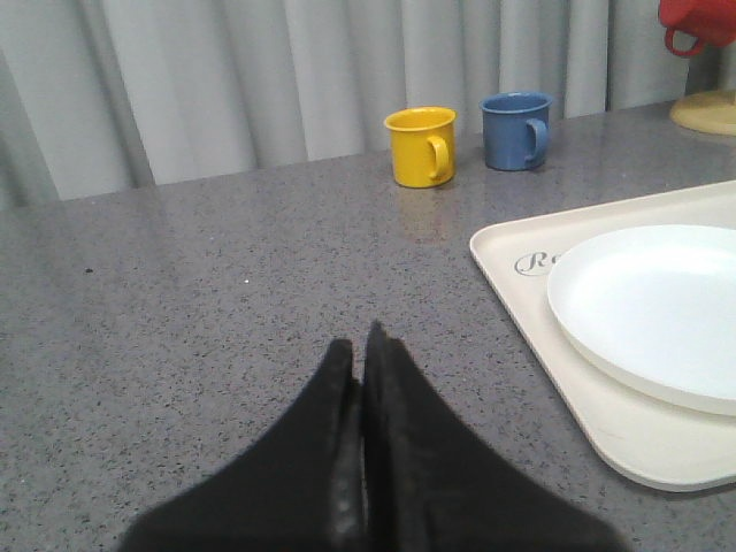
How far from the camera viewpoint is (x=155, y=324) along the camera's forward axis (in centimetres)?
44.1

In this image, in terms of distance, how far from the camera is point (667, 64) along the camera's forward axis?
0.737 metres

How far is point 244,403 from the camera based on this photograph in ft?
1.146

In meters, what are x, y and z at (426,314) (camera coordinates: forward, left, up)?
(0.406, -0.041, -0.046)

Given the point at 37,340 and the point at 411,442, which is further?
the point at 37,340

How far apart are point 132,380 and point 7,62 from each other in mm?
483

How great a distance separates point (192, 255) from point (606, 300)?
0.363m

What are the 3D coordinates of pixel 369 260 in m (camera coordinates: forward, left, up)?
(0.487, -0.001, -0.009)

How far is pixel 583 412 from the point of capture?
0.994 ft

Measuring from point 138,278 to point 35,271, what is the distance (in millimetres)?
122

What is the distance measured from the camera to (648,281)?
402mm

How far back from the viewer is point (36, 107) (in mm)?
670

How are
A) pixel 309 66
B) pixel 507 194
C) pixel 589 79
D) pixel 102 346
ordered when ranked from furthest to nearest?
pixel 589 79 > pixel 309 66 > pixel 507 194 > pixel 102 346

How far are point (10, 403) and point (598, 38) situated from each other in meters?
0.716

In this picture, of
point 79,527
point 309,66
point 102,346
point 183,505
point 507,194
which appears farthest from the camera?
point 309,66

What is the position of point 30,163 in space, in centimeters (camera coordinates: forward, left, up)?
(72.0, 42.9, 11.0)

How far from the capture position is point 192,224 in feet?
1.979

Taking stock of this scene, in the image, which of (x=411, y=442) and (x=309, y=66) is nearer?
(x=411, y=442)

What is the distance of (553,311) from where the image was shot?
0.355 metres

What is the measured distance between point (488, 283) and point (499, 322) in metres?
0.050

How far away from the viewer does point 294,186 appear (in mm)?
664

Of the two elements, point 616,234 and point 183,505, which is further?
point 616,234

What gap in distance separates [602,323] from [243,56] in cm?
52.2
